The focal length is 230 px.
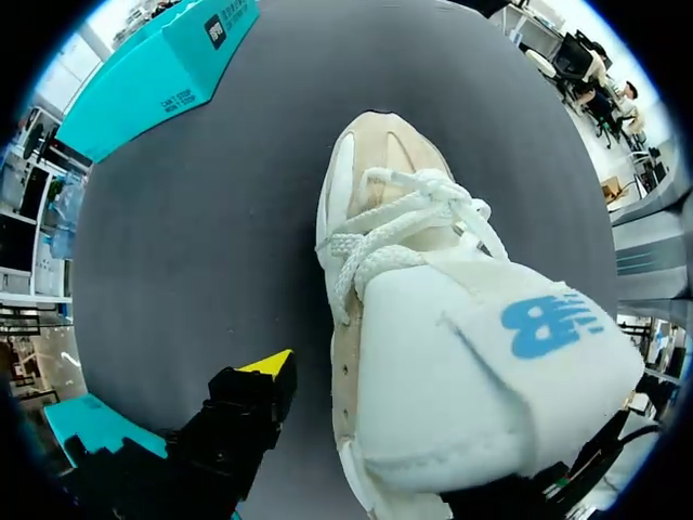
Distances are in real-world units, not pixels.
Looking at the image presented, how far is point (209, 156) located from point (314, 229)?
146mm

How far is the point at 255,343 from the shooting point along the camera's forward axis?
17.1cm

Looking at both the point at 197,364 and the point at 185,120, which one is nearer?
the point at 197,364

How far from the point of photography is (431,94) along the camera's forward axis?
0.200m

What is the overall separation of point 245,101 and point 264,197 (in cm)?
14.3

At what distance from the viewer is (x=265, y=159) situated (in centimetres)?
18.9

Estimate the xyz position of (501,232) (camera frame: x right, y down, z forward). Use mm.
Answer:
(152, -32, 182)

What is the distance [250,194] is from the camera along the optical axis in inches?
7.30

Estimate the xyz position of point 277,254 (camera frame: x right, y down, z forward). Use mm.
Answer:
(-54, -9, 179)

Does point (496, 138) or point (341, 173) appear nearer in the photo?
point (341, 173)

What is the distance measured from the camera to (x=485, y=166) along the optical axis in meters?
0.190

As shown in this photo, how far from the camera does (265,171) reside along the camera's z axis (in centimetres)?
18.8

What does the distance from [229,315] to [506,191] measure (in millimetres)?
293

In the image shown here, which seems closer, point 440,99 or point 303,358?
point 303,358

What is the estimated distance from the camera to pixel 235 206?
0.604 ft

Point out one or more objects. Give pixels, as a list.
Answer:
- tongue [478, 368]

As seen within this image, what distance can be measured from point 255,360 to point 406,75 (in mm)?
353

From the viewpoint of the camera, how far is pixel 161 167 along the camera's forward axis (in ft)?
0.627
